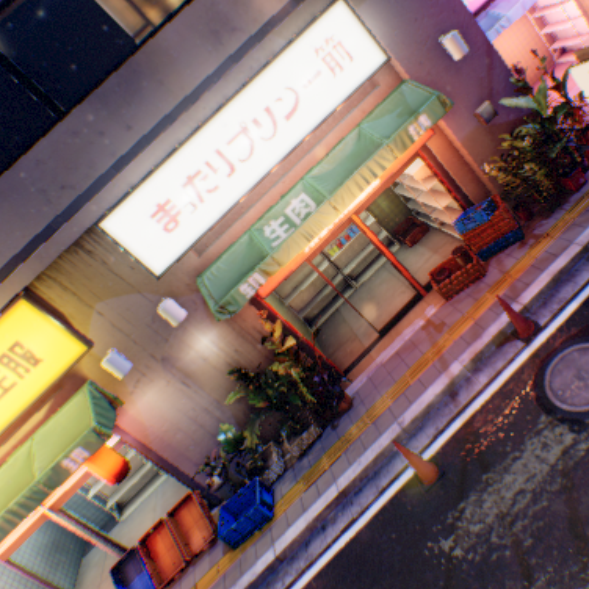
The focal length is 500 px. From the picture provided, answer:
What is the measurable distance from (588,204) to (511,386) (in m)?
3.58

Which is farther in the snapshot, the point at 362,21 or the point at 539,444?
the point at 362,21

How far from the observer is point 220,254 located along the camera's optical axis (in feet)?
29.4

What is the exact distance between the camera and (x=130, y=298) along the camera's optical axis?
8.96m

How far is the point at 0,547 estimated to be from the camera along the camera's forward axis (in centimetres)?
1017

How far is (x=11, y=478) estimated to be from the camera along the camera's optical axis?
9.23 meters

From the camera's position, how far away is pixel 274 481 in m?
9.79

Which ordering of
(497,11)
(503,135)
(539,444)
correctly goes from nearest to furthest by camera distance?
1. (539,444)
2. (503,135)
3. (497,11)

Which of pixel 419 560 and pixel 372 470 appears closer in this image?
pixel 419 560

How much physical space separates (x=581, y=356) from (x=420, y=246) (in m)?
5.27

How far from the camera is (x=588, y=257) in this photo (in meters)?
7.72

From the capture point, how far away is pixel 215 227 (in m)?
9.04

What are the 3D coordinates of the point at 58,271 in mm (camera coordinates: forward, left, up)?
(8611, 3790, 454)

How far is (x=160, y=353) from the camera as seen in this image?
9396 millimetres

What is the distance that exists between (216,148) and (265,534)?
6428mm

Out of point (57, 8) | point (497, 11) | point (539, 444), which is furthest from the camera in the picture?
point (497, 11)

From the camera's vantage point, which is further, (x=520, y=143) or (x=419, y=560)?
(x=520, y=143)

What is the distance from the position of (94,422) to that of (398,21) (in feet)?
26.8

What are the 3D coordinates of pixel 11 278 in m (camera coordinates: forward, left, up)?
(8.25, 4.32, 0.34)

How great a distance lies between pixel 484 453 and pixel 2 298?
753 cm

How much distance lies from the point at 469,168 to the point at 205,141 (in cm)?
496

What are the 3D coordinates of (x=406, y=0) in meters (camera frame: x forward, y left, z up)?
(7.71, -1.90, 4.98)

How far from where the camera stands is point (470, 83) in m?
8.37
